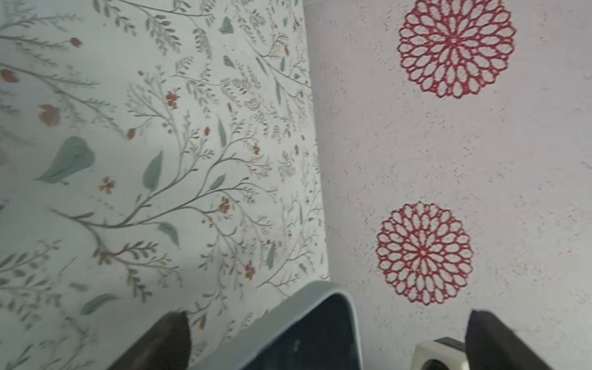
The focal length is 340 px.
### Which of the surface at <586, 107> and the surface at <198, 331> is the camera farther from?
Farther: the surface at <586, 107>

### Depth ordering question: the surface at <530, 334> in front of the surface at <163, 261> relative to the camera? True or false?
false

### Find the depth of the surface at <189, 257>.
29.2 cm, roughly.

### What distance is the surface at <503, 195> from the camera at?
I'd estimate 56.2 cm.

